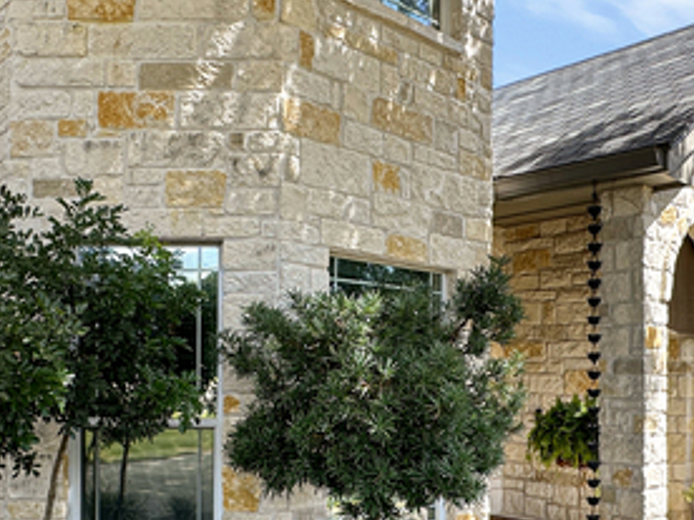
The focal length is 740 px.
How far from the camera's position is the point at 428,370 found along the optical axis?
13.3 feet

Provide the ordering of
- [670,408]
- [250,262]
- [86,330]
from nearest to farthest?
[86,330] < [250,262] < [670,408]

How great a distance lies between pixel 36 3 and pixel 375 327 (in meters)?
3.12

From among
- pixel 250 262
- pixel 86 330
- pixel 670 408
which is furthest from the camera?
pixel 670 408

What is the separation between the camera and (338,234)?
17.3 feet

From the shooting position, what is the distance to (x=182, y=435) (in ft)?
15.8

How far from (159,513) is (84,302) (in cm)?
185

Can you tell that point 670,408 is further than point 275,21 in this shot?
Yes

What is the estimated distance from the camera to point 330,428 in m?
4.02

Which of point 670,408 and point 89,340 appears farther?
point 670,408

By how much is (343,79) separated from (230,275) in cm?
166

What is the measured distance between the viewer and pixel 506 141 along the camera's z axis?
31.2ft

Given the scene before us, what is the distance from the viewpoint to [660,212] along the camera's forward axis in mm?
7180

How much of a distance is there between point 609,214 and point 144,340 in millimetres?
4796

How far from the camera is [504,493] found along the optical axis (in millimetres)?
9400

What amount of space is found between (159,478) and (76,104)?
2.55m

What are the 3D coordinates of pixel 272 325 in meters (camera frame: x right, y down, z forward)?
(-0.44, 0.40, 4.31)

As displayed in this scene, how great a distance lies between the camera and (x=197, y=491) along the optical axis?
15.7 ft

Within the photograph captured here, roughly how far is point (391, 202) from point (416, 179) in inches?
14.2

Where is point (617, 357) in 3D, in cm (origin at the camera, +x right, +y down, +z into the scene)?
(252, 95, 686)

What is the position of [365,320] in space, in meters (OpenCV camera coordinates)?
(0.11, 0.37, 4.29)

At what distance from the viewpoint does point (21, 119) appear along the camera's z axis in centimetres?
501

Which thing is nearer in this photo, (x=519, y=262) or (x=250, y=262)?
(x=250, y=262)
